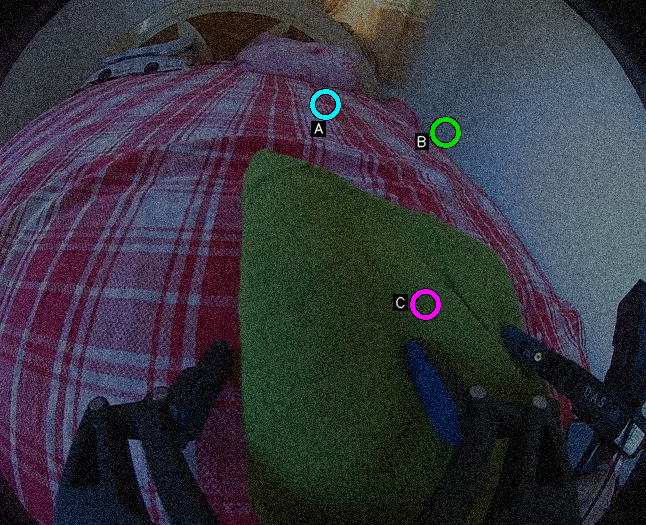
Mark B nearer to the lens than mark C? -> No.
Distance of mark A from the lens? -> Mark A sits about 515 millimetres away.
